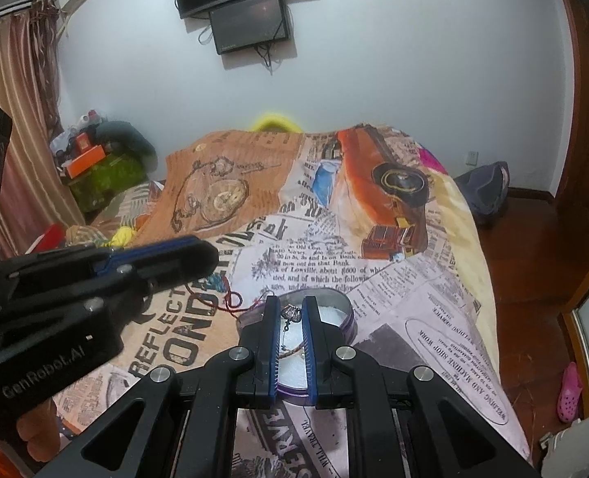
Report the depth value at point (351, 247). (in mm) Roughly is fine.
305
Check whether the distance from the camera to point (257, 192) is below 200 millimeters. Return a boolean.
False
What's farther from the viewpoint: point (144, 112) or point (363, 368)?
point (144, 112)
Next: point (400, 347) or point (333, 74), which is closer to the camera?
point (400, 347)
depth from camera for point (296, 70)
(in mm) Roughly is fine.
1113
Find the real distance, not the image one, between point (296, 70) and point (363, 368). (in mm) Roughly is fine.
1393
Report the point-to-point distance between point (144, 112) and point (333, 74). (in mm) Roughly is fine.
1233
